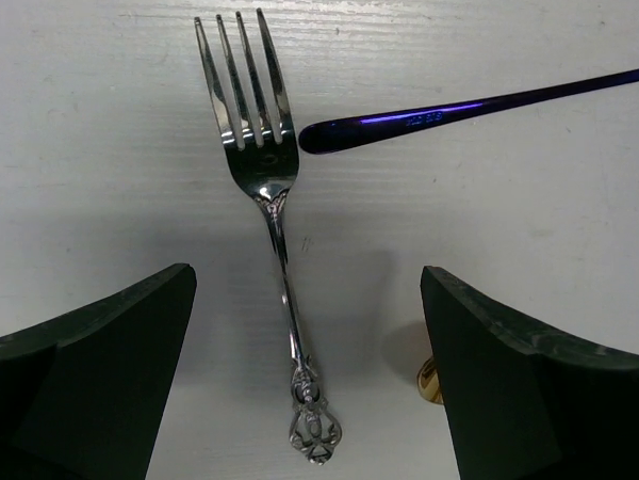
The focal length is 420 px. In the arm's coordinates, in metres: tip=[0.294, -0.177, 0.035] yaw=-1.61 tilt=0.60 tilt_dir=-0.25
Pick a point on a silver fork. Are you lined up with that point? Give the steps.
Silver fork: at (263, 170)
Going straight down, the gripper lands at: (300, 252)
Gap right in the picture ≈ -0.013 m
Gap up in the picture ≈ 0.035 m
Picture right, in the arm's axes = (cos(yaw), sin(yaw)) = (cos(-1.61), sin(-1.61)) = (-0.039, -0.999)
Picture up, in the arm's axes = (-sin(yaw), cos(yaw)) = (0.999, -0.039)
Move = gap right * picture right + gap up * picture up = -0.013 * (-0.039, -0.999) + 0.035 * (0.999, -0.039) = (0.035, 0.012) m
Goal = tip + move = (0.294, -0.177) + (0.035, 0.012) = (0.329, -0.165) m
Distance to move = sqrt(0.035^2 + 0.012^2) = 0.037 m
Lined up (within 0.02 m)? 0.037 >= 0.02, so no
